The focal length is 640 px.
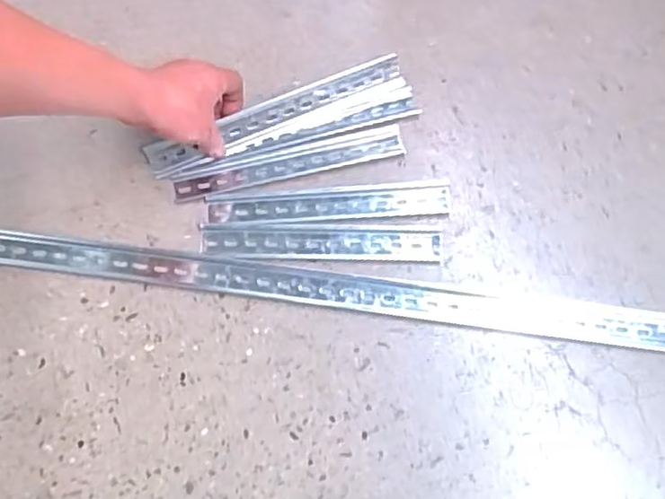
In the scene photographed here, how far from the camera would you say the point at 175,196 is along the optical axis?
64.5cm

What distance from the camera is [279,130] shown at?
67.0 centimetres

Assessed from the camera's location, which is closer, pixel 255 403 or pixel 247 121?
pixel 255 403

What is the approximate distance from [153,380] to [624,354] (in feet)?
1.409

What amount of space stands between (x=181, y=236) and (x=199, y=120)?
12.1cm

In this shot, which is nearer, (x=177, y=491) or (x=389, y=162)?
(x=177, y=491)

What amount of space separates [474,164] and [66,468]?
476 mm

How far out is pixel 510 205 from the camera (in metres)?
0.648

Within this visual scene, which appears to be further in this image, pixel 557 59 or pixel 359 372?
pixel 557 59

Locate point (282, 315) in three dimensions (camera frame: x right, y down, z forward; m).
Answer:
(-0.047, 0.062, 0.602)

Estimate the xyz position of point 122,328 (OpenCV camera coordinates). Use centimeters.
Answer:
(-19.4, 7.3, 59.7)

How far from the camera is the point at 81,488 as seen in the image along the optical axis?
0.544 m

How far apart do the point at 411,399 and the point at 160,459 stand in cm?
22.4

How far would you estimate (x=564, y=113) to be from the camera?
68.4 cm

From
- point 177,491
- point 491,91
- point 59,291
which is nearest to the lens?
point 177,491

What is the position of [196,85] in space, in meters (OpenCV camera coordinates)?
(-0.118, -0.143, 0.560)

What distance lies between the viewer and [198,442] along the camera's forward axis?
55.9 centimetres

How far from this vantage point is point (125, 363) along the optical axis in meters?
0.584

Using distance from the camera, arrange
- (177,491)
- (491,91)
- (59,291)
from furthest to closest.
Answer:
(491,91)
(59,291)
(177,491)

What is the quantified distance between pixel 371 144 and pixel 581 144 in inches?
8.67

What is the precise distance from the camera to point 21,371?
57.7 centimetres

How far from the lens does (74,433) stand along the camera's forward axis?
56.0 cm

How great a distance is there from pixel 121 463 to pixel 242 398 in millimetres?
114
